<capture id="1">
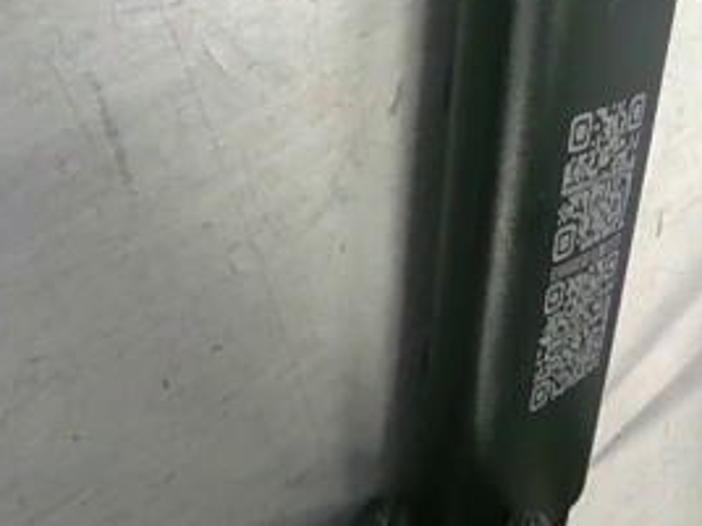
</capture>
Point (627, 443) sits 197 mm from the camera.
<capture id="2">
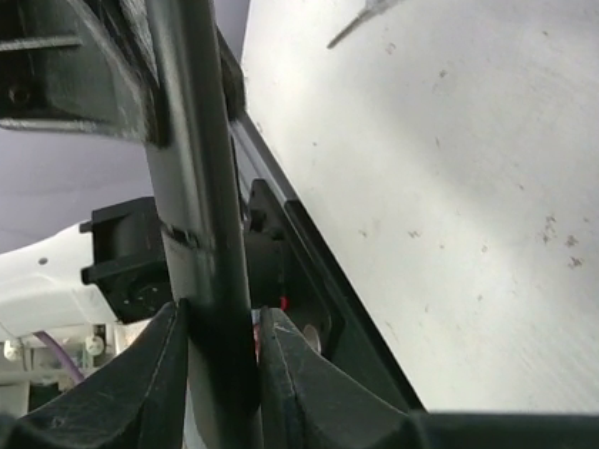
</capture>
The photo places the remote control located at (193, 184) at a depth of 121 mm.
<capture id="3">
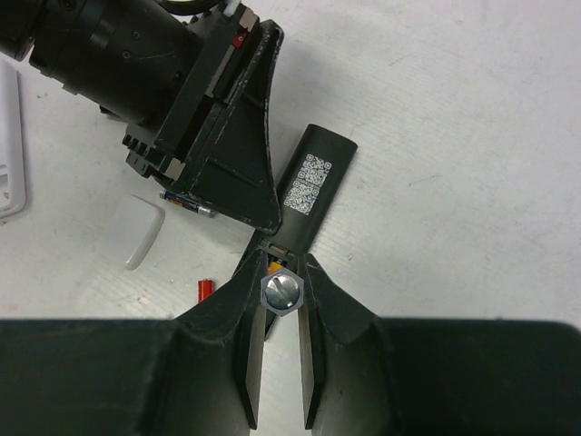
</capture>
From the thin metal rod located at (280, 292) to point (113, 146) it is 229 mm.
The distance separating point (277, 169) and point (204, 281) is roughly 96 mm.
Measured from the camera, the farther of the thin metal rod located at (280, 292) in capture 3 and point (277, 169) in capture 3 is point (277, 169) in capture 3.
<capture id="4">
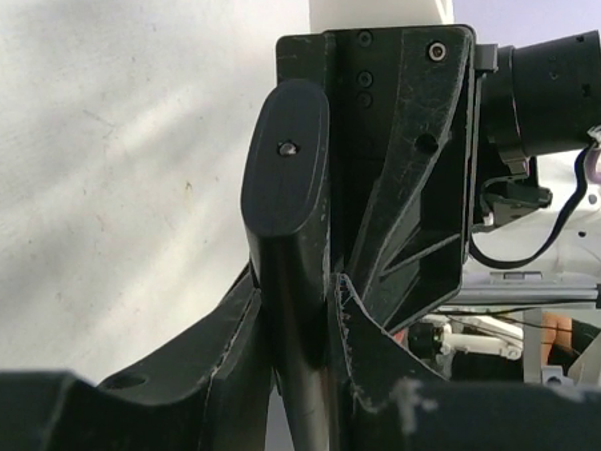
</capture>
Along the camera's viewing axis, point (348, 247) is 217 mm out.
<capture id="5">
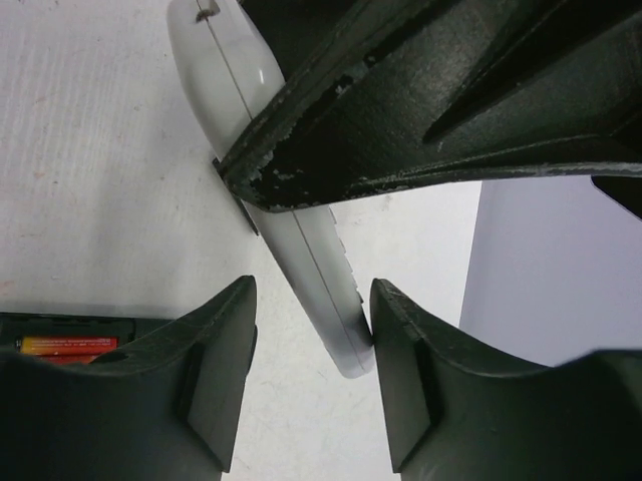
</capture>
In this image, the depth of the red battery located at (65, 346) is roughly 191 mm.
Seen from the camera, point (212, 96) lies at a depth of 63 mm.
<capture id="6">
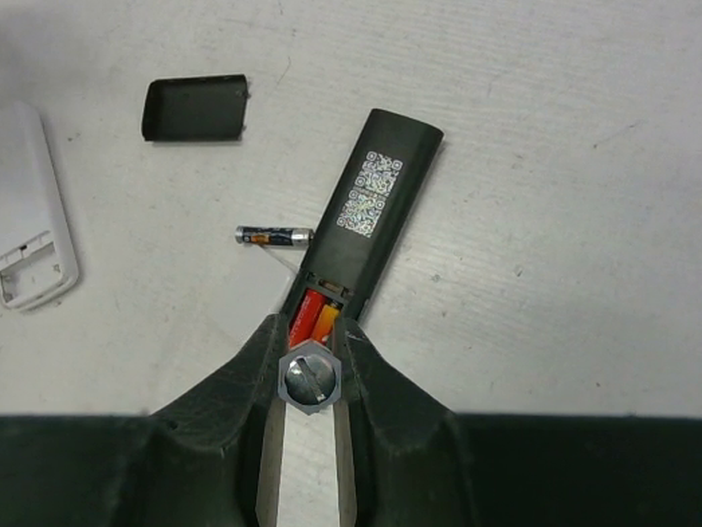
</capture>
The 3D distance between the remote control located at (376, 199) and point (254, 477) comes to 200 mm.
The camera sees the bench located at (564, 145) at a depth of 254 mm.
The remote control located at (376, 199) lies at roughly 257 mm from the camera.
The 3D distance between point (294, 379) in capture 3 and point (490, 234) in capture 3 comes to 165 mm.
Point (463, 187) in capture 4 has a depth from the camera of 195 mm.
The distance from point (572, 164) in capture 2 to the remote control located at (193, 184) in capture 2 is 147 mm.
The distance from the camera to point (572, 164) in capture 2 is 208 mm.
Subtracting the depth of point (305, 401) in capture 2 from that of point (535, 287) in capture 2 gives 139 mm.
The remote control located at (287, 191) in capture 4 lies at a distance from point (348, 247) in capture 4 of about 126 mm.
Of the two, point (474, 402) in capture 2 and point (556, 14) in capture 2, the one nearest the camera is point (556, 14) in capture 2.
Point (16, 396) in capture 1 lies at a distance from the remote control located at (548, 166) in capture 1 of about 62 mm.
